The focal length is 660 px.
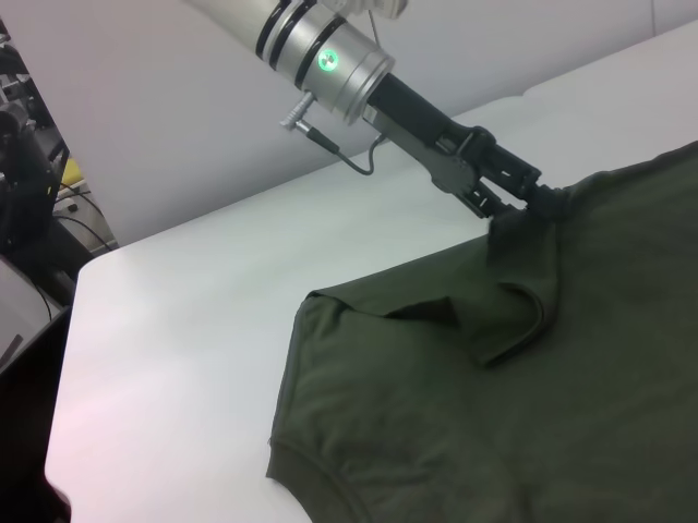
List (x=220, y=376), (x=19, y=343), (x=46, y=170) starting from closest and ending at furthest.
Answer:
1. (x=220, y=376)
2. (x=46, y=170)
3. (x=19, y=343)

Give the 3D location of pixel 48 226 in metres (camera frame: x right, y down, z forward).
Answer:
(-0.706, -0.086, 1.534)

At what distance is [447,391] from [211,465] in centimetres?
15.4

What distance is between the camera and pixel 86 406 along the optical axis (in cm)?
51.6

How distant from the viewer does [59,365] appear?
0.69 meters

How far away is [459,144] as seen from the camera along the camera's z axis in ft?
1.56

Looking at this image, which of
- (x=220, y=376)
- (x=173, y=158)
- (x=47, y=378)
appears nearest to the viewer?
(x=220, y=376)

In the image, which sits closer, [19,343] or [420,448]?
[420,448]

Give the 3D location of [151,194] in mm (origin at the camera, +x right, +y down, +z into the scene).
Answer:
(-249, -84, 810)

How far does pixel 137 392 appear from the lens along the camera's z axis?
512 mm

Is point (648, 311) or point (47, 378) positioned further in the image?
point (47, 378)

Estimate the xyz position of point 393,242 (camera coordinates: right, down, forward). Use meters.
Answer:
(0.034, -0.019, 0.599)

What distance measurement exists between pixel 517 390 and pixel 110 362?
351mm

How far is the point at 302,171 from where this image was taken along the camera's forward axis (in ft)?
2.80

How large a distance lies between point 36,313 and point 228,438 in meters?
1.37

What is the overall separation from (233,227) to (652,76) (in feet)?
1.68

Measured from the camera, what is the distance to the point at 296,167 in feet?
2.79

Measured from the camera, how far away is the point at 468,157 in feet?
1.56

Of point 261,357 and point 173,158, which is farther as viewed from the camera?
point 173,158

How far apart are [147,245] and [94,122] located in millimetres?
150

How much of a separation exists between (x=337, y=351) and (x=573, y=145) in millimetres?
354

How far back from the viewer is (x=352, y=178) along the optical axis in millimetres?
771

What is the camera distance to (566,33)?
87.4 centimetres
